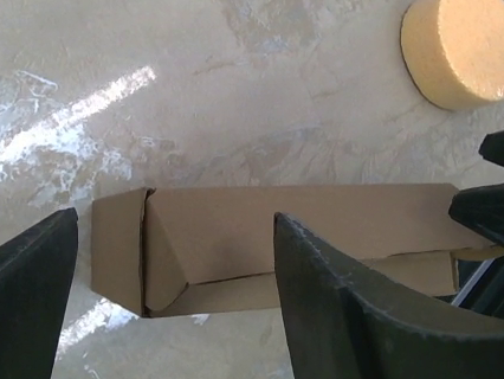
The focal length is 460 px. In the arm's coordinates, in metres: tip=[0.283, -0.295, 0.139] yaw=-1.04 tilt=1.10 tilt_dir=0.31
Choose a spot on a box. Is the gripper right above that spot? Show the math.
Box: at (180, 251)
Spot straight below the gripper: (140, 226)
Error right in the picture ≈ 0.007 m
Error up in the picture ≈ -0.010 m
Picture right, in the arm's axes = (cos(yaw), sin(yaw)) = (cos(-1.04), sin(-1.04)) = (0.506, -0.862)
Picture up, in the arm's axes = (-sin(yaw), cos(yaw)) = (0.862, 0.506)
Move = error right × picture right + error up × picture up = 0.007 × (0.506, -0.862) + (-0.010) × (0.862, 0.506) = (-0.005, -0.011) m
Goal = tip + move = (0.283, -0.295) + (-0.005, -0.011) = (0.278, -0.306) m
Distance to move = √((-0.005)² + (-0.011)²) = 0.012 m
Lined up (within 0.02 m)? 0.012 < 0.02, so yes
